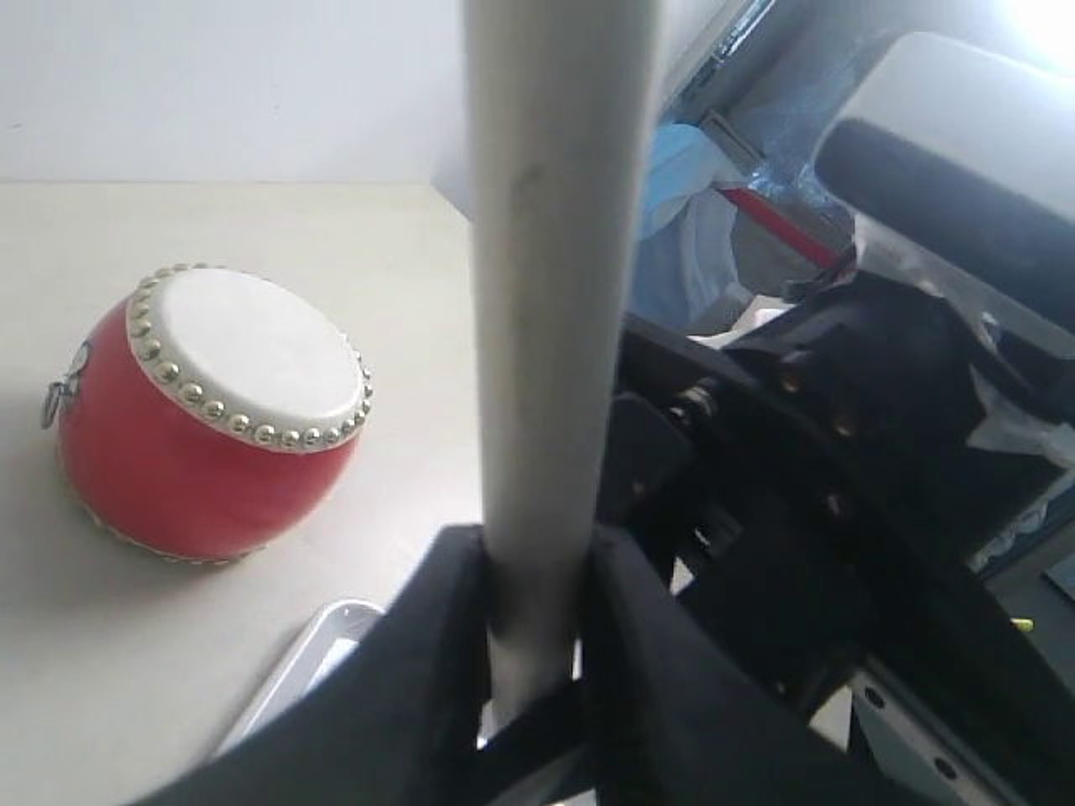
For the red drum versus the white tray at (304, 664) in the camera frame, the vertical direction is up.
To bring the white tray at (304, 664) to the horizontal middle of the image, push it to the right.
